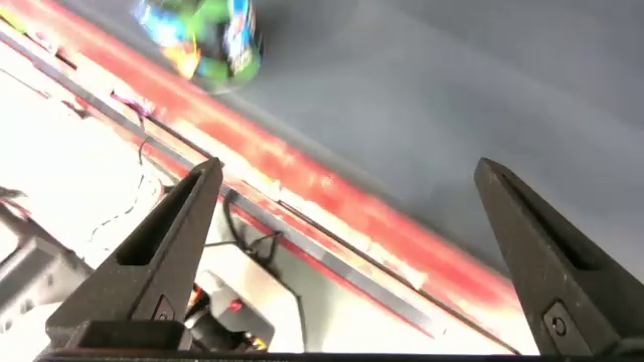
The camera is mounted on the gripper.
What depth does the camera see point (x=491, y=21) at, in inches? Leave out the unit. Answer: 10.1
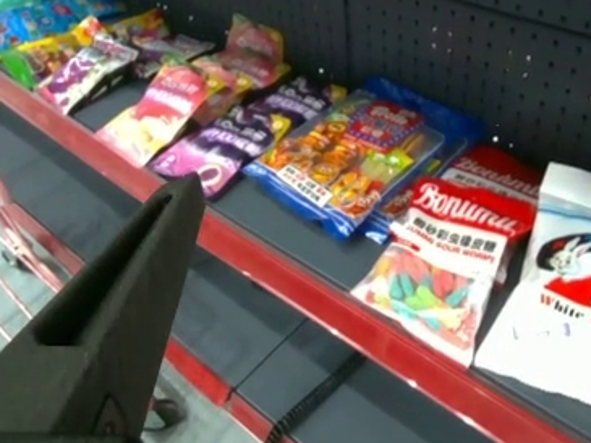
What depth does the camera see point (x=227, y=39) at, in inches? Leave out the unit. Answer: 35.2
